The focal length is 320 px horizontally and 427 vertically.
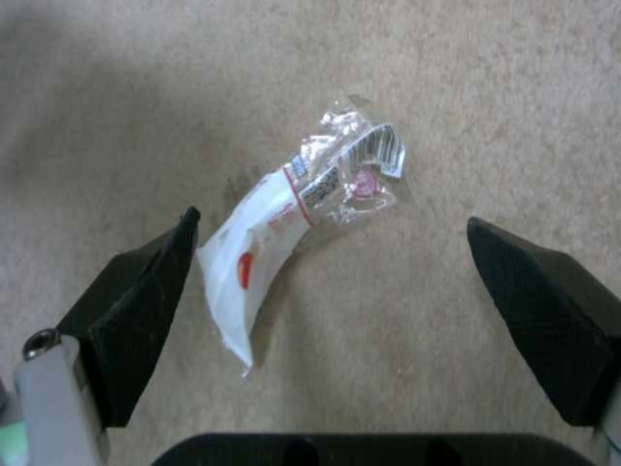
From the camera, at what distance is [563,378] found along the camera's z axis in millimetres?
81

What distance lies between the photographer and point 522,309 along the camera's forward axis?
9.5 cm

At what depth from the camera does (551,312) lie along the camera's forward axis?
0.277 feet

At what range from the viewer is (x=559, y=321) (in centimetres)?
8.2

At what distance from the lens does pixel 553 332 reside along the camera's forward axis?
84 mm

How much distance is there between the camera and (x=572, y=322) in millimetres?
78
